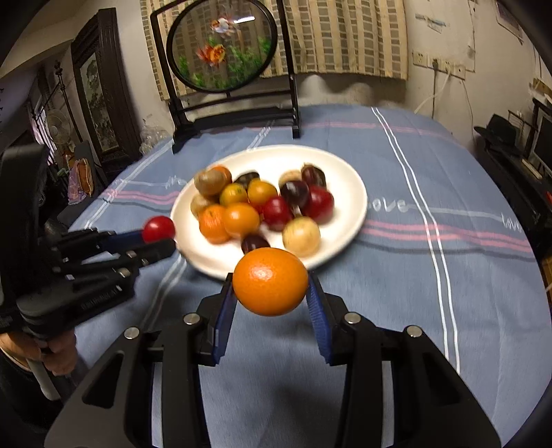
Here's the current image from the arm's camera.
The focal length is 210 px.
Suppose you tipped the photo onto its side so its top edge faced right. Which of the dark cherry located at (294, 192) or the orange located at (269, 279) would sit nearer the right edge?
The dark cherry.
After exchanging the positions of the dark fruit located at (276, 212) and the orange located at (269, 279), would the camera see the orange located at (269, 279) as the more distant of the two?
Yes.
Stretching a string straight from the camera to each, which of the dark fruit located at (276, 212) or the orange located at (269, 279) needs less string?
The orange.
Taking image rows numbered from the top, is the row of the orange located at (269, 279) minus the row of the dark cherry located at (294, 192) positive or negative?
Positive.
